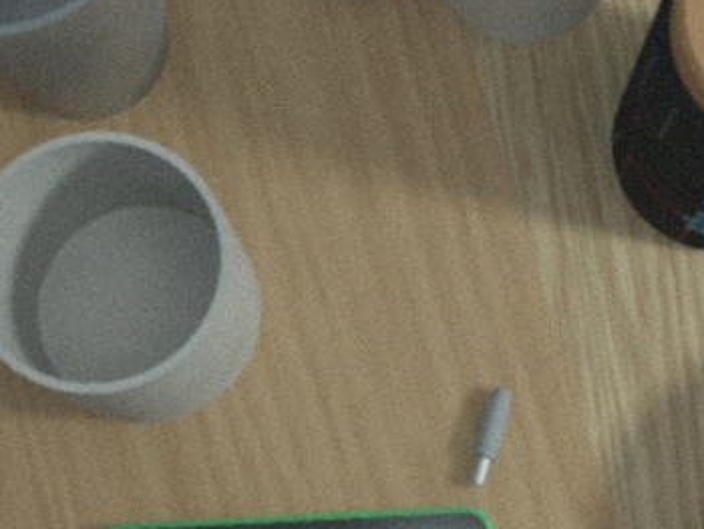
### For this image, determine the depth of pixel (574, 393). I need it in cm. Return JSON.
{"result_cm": 48.7}

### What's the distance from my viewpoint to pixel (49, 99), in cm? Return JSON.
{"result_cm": 49.0}

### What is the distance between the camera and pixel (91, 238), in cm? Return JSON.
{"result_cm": 50.7}

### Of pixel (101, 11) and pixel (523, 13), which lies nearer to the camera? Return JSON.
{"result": "pixel (101, 11)"}

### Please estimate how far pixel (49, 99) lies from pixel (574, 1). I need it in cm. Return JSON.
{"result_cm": 19.1}

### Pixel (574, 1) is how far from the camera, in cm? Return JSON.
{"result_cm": 49.2}

